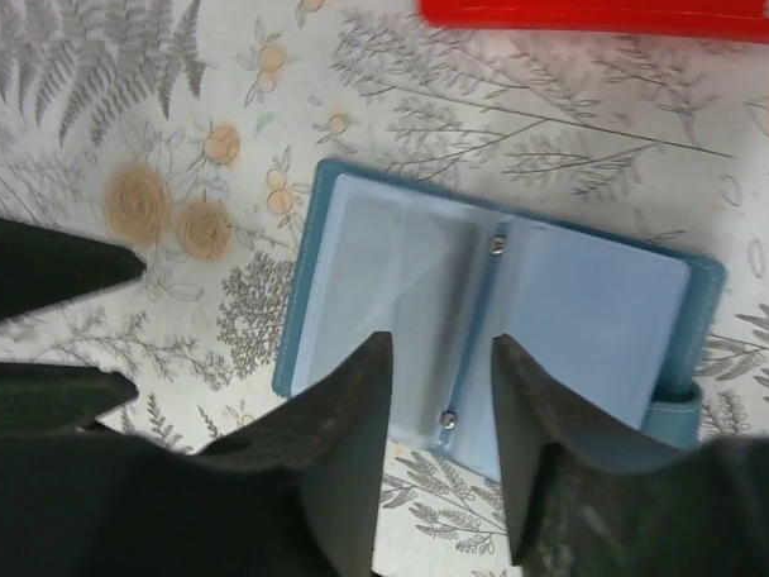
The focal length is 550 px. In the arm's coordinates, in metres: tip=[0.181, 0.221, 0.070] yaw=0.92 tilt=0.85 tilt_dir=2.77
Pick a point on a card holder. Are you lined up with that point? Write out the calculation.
Card holder: pixel (433, 266)
Where the gripper would land if lowered straight down: (486, 320)
Error right in the picture ≈ -0.021 m
Error up in the picture ≈ 0.019 m
Picture right, in the arm's axes = (cos(yaw), sin(yaw)) = (cos(0.92), sin(0.92)) = (0.606, 0.796)
Picture up, in the arm's axes = (-sin(yaw), cos(yaw)) = (-0.796, 0.606)
Move = error right × picture right + error up × picture up = -0.021 × (0.606, 0.796) + 0.019 × (-0.796, 0.606) = (-0.028, -0.005) m
Target = tip + move = (0.181, 0.221) + (-0.028, -0.005) = (0.153, 0.216) m
Length of the move = √((-0.028)² + (-0.005)²) = 0.028 m
Lined up (within 0.02 m)? 0.028 ≥ 0.02, so no
